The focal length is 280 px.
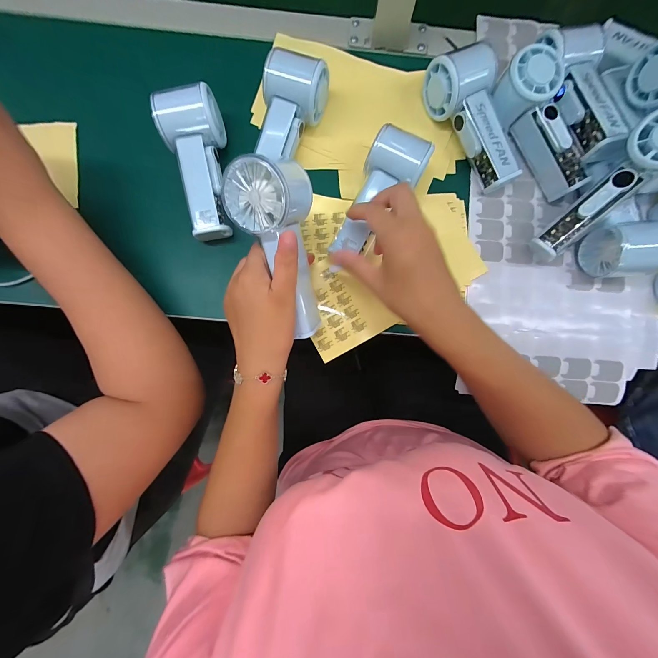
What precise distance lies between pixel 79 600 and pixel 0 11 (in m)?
0.762

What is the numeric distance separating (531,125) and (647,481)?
0.356 m

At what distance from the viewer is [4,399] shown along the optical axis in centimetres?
38.3

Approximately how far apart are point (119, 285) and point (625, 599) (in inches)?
15.88

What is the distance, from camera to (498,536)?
17.6cm

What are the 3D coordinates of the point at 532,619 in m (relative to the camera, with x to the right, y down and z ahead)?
(0.103, 0.148, 0.144)

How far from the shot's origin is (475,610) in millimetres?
157

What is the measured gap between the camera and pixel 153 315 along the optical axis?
0.906 ft

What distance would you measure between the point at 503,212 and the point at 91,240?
1.440 ft

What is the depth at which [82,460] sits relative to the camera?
0.214 metres

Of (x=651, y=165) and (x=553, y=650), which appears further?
(x=651, y=165)

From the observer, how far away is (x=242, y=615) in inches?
7.16

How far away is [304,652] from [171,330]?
0.268 metres

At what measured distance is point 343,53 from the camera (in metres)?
0.348

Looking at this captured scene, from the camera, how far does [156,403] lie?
0.260 metres

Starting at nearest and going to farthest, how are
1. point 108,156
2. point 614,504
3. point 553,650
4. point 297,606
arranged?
point 553,650, point 297,606, point 614,504, point 108,156

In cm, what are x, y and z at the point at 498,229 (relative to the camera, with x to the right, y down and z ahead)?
(20.3, -12.0, 34.0)

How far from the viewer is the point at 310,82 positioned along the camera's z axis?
28.6 centimetres

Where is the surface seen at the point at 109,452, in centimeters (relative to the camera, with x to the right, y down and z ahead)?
(-17.5, 9.9, 22.7)

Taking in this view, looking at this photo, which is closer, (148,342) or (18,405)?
(148,342)

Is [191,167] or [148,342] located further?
[191,167]

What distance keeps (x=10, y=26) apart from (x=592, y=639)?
2.589 ft

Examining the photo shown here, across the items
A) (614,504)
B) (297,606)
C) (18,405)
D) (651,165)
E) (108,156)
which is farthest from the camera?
(18,405)
